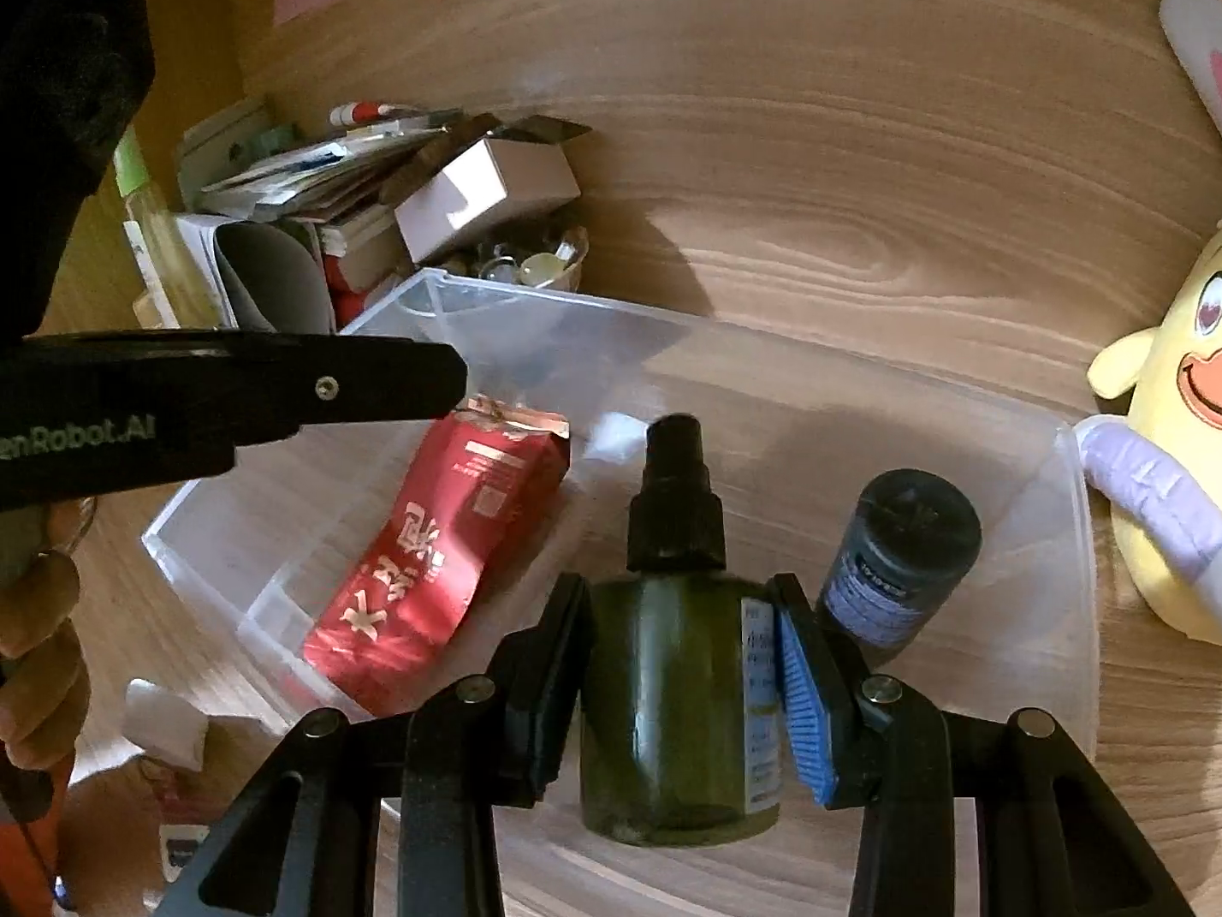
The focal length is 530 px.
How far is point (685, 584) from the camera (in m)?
0.097
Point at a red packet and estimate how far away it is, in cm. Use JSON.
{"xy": [484, 476], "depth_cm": 18.7}
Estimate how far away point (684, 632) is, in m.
0.091
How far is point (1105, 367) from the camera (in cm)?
20.2
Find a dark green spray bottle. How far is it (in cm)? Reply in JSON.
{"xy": [679, 693], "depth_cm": 8.7}
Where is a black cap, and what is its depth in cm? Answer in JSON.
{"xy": [674, 511], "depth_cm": 11.2}
